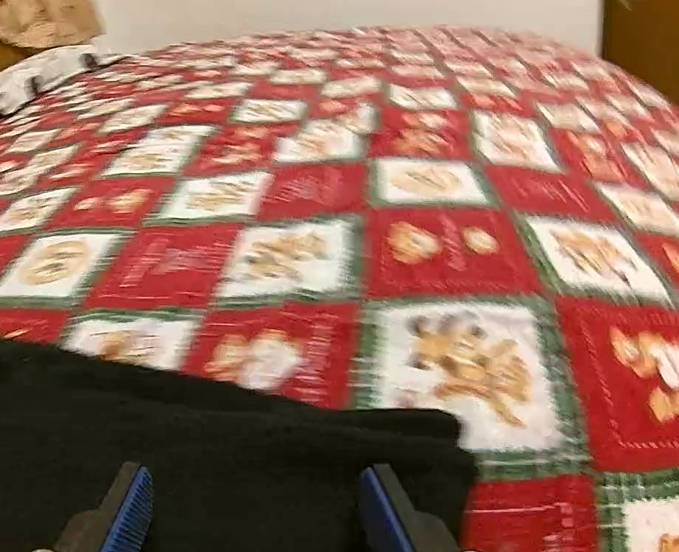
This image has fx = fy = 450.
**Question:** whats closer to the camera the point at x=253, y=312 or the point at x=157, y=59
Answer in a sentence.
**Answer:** In the comparison between the point at x=253, y=312 and the point at x=157, y=59, the closer to the camera is the point at x=253, y=312.

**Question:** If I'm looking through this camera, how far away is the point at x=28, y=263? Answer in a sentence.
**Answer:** From the lens, the point at x=28, y=263 is about 28 centimetres away.

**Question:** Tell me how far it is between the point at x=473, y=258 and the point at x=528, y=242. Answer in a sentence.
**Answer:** From the point at x=473, y=258 to the point at x=528, y=242 it is 4 centimetres.

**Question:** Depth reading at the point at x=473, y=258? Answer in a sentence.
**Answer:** The z-distance from the camera to the point at x=473, y=258 is 24 centimetres.

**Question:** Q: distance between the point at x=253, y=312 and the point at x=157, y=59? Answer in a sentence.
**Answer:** The segment joining the point at x=253, y=312 and the point at x=157, y=59 has a length of 121 centimetres.

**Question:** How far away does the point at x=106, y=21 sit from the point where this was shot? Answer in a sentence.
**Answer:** The point at x=106, y=21 lies at roughly 172 centimetres from the camera.

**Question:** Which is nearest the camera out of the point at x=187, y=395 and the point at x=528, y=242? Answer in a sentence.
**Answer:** Measured from the camera, the closer of the point at x=187, y=395 and the point at x=528, y=242 is the point at x=187, y=395.

